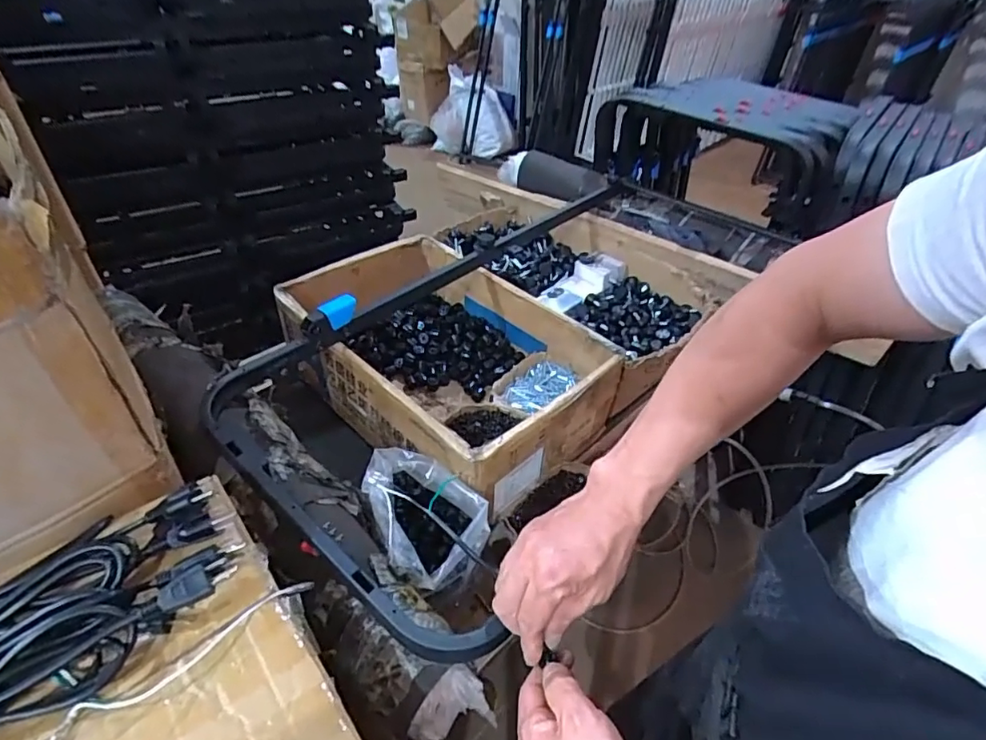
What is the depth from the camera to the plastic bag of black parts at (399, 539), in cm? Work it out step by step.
Edge pixels: (424, 455), (424, 590)
Actual span across the view ≈ 17.4 cm
Span in the image = 590 − 455 = 135 px
Focal length ≈ 550 px
Distance from the camera = focal length × actual span ÷ span in the image = 550 × 17.4 ÷ 135 = 70.9 cm
